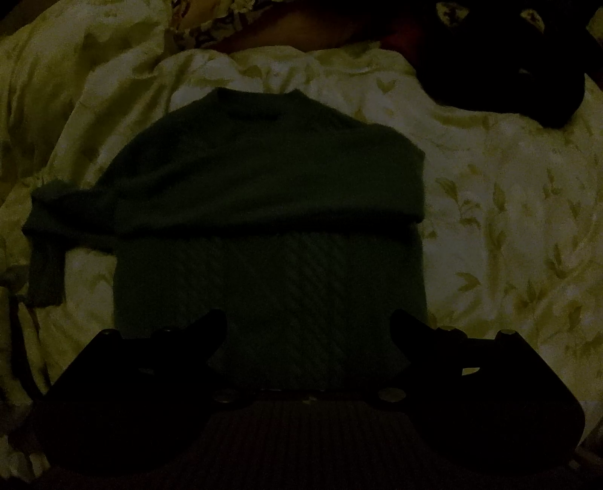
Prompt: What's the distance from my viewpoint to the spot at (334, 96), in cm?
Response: 32.4 cm

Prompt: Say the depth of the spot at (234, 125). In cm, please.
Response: 28.1 cm

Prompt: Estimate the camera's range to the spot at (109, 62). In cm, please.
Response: 24.2 cm

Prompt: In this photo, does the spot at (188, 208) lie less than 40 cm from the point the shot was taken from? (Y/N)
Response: Y

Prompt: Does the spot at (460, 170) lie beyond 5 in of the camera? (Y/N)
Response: Y

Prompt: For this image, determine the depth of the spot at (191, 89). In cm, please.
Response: 28.9 cm

